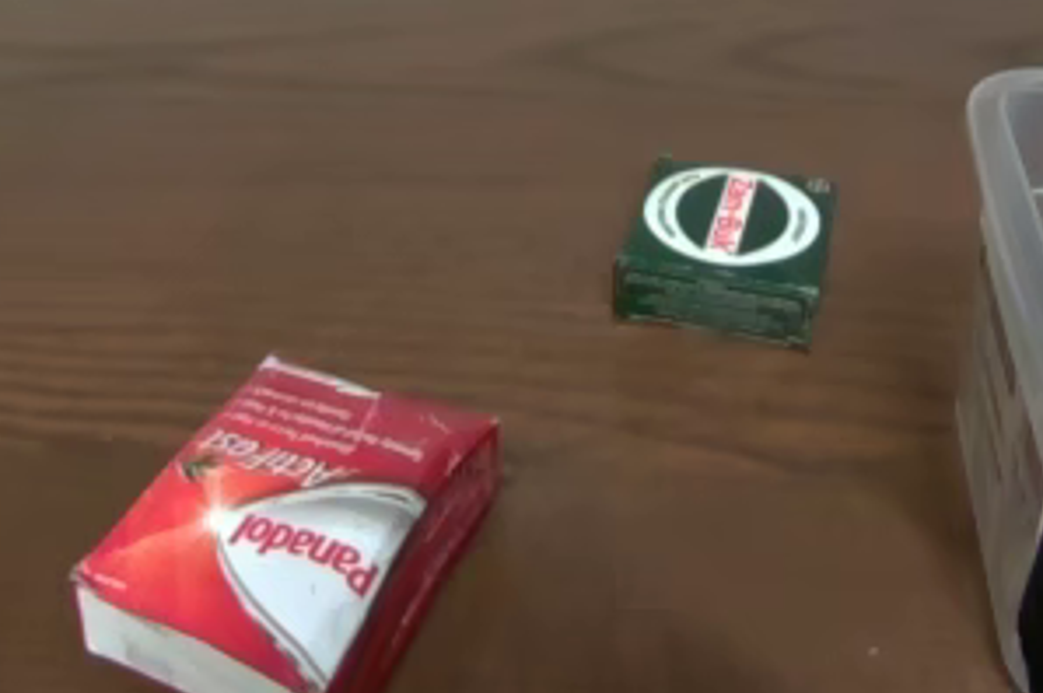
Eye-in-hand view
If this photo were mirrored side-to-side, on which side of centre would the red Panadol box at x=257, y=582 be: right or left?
Right
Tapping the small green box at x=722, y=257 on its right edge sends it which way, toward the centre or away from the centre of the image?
Toward the centre
